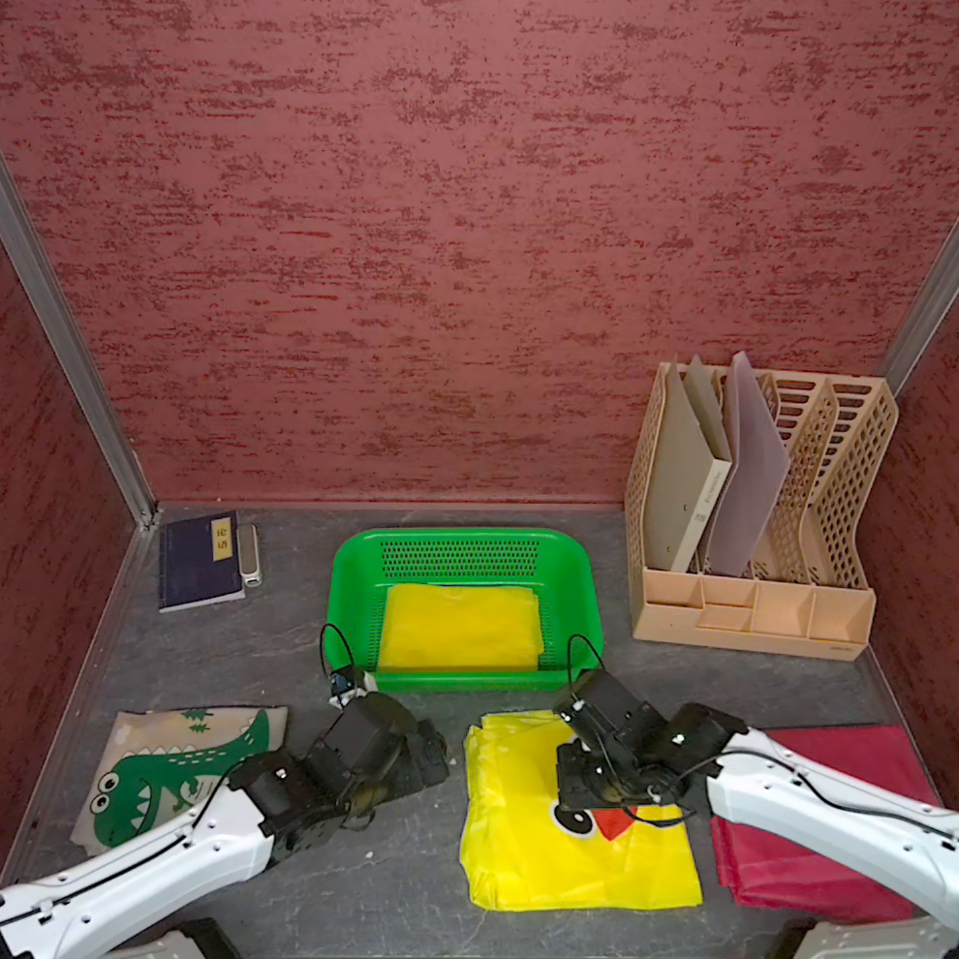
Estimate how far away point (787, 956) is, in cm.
65.9
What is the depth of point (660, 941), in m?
0.803
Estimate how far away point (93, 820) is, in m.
0.838
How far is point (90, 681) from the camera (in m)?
1.063
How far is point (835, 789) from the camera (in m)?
0.504
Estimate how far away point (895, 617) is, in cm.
105.1
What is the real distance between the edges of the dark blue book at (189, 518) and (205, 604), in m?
0.178
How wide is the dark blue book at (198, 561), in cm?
13.1
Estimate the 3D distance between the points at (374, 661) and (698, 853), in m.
0.495
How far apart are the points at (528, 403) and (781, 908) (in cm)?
76.2
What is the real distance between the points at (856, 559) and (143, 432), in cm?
113.8
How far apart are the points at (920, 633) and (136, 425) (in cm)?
123.0
